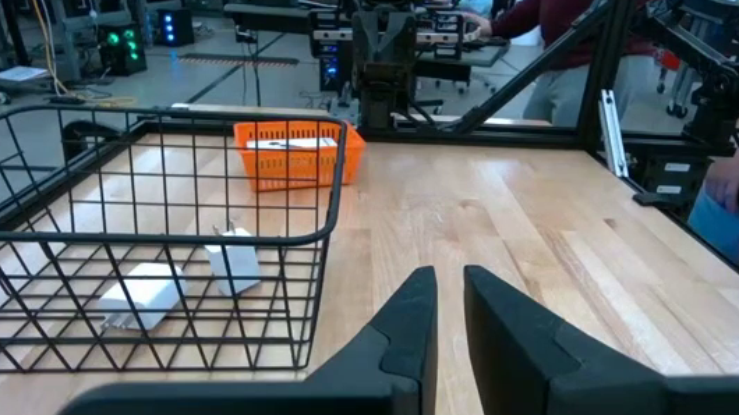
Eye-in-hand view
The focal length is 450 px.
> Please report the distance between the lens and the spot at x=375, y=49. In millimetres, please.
about 471 mm
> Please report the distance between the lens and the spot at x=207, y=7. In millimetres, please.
about 4576 mm
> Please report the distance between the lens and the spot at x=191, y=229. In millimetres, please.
about 475 mm
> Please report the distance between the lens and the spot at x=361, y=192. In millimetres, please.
about 571 mm
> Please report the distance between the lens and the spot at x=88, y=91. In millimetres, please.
about 3547 mm
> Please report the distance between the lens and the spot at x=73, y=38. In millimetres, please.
about 3687 mm
